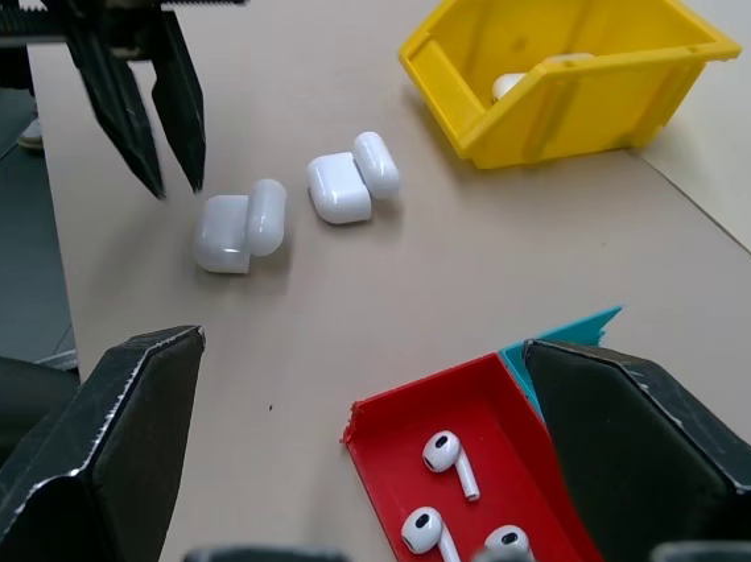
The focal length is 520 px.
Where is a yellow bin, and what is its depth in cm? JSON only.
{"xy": [572, 79], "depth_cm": 29.7}
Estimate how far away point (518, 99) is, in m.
0.301
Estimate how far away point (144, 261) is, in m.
0.285
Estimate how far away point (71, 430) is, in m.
0.061
